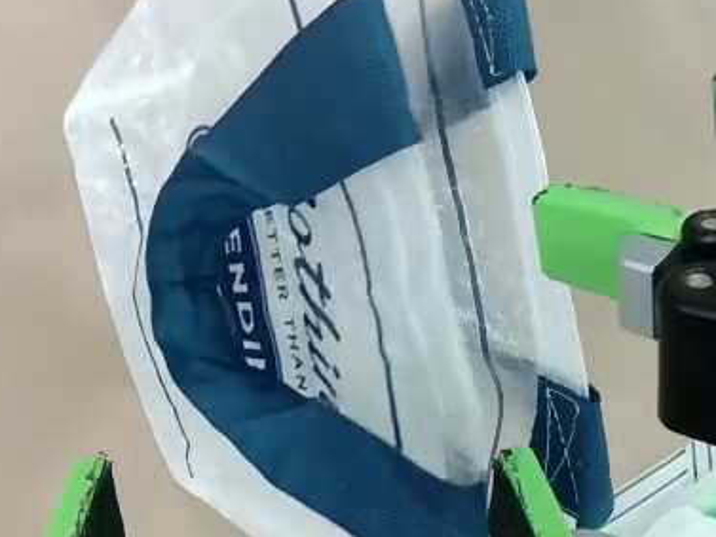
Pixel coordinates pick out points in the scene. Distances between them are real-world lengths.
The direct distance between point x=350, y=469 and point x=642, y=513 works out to 0.694 m.
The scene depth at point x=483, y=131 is 0.157 m.
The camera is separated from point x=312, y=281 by 0.243 m.
